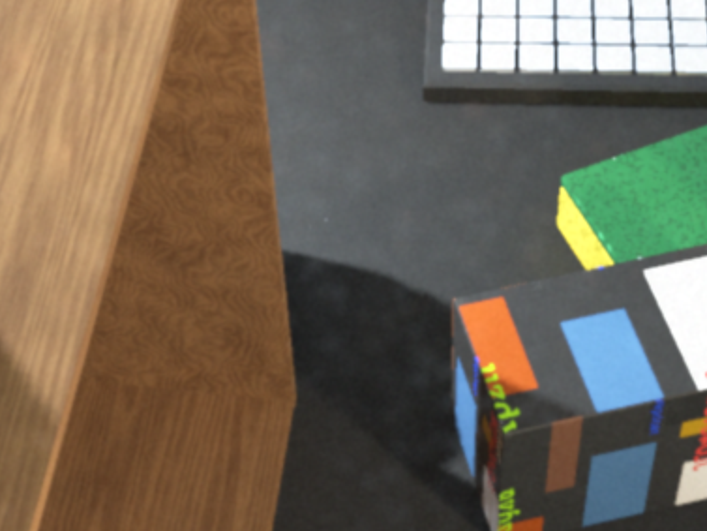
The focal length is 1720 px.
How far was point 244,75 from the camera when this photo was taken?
59.4cm

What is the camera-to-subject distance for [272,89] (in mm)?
876

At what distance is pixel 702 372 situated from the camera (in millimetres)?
659

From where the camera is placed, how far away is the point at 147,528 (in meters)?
0.714

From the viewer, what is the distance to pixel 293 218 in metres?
0.822

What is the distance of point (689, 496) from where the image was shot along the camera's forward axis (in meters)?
0.716

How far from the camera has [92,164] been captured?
1.371 feet

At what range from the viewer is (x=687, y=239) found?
762mm
